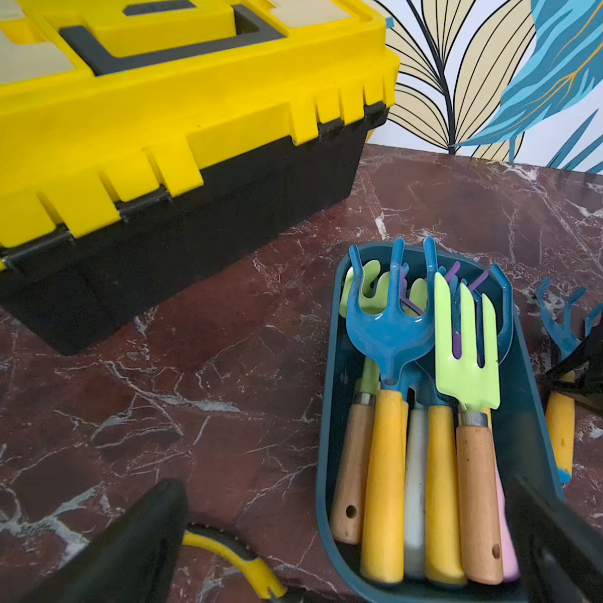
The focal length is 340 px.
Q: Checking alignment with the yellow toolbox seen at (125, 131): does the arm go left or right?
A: left
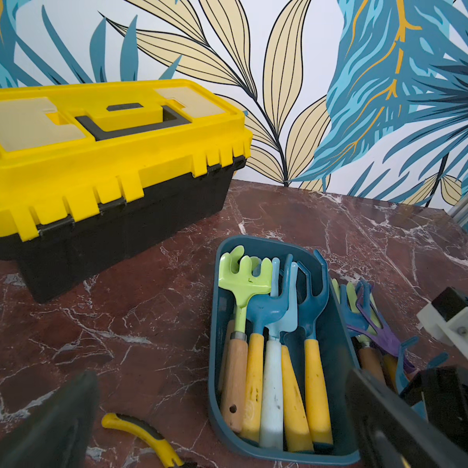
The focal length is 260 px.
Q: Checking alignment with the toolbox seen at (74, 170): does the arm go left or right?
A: left
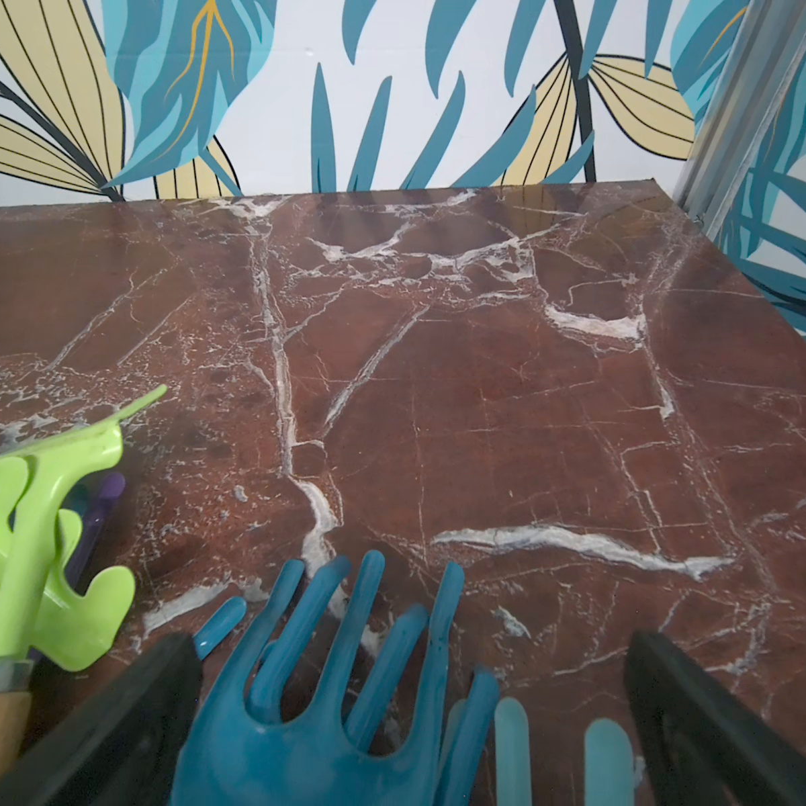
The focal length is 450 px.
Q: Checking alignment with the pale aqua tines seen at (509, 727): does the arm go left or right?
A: right
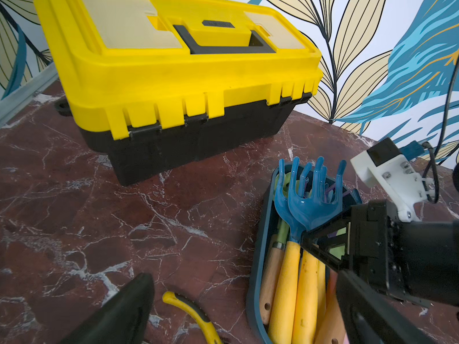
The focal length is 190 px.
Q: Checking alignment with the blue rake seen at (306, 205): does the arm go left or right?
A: right
